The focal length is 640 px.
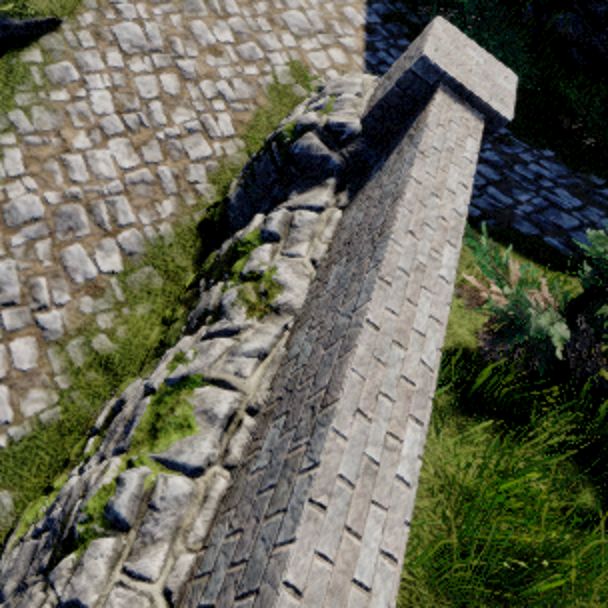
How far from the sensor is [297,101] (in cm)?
878

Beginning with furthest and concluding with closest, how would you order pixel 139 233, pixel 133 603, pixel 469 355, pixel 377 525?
pixel 139 233, pixel 469 355, pixel 133 603, pixel 377 525

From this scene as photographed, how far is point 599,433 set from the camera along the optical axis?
186 inches

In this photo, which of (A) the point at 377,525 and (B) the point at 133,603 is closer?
(A) the point at 377,525

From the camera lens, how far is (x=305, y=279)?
16.9ft

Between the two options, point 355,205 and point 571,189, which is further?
point 571,189

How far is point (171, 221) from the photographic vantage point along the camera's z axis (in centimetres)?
718

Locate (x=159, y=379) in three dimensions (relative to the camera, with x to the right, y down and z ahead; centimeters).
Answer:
(-108, 54, 462)

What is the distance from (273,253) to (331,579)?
10.4 feet

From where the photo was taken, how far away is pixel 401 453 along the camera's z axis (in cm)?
327

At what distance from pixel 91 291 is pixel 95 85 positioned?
8.85ft

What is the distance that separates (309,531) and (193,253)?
4789 millimetres

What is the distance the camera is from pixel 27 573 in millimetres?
4113

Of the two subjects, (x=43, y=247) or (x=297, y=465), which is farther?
(x=43, y=247)

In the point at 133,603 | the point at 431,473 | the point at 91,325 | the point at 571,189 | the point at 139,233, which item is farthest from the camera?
the point at 571,189

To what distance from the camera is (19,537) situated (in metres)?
4.82

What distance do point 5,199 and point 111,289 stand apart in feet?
4.84

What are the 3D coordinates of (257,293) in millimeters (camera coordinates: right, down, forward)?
(-405, -98, 5138)

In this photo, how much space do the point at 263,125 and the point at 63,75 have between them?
2651 millimetres

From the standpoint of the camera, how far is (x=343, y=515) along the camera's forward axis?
2.89m

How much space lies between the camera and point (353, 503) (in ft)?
9.69

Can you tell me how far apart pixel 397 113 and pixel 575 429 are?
3.05m

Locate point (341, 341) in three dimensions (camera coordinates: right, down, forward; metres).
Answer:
(0.18, 0.20, 3.74)
